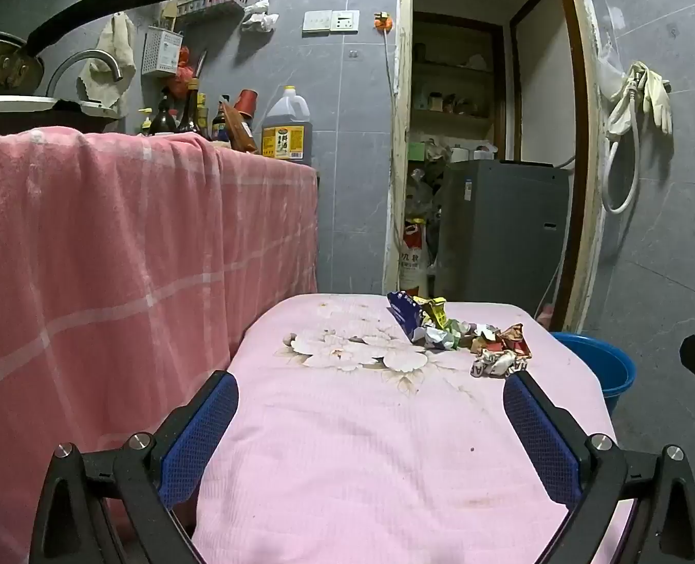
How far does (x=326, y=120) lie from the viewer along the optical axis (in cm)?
82.9

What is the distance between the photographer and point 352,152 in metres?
0.853

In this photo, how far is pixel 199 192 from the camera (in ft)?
0.869

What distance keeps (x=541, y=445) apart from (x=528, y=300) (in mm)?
1466

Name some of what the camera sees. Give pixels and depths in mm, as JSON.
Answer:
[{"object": "pink-covered table", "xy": [365, 450], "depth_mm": 231}, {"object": "pink checked towel", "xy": [109, 270], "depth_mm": 161}]

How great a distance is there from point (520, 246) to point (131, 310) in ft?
4.614

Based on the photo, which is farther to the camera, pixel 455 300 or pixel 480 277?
pixel 455 300

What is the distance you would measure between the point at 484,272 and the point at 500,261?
0.089m

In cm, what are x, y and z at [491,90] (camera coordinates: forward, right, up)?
(178.4, 101.3, 138.9)

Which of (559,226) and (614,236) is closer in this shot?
(614,236)

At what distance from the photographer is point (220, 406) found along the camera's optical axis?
94 millimetres

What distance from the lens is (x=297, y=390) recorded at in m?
0.299

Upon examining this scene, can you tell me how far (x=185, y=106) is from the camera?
66.1 centimetres

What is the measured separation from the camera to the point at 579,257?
0.909m

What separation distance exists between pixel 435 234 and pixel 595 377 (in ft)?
5.306

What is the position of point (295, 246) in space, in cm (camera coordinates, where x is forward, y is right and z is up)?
(65.3, -10.9, 7.4)

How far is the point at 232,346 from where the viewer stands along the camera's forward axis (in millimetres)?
403

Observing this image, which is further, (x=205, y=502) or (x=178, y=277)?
(x=178, y=277)
